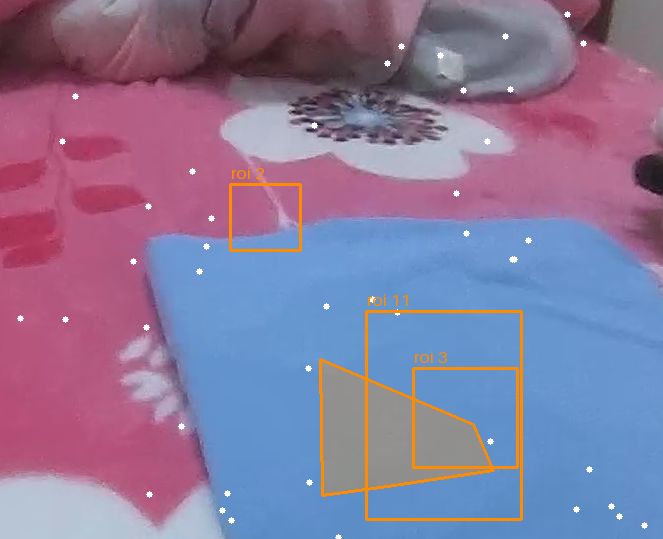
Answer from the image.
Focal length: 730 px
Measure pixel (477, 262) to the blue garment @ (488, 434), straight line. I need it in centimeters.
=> 11.7 centimeters
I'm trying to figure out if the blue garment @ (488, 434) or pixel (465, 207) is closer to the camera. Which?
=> The blue garment @ (488, 434)
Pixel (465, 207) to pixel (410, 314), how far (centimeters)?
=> 17.4 centimeters
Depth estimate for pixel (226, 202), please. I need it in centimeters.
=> 44.7 centimeters
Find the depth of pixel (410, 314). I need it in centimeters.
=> 30.4 centimeters
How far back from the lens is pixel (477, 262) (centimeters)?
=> 34.4 centimeters
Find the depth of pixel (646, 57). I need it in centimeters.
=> 198.3 centimeters
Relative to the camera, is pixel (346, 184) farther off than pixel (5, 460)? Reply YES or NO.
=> YES
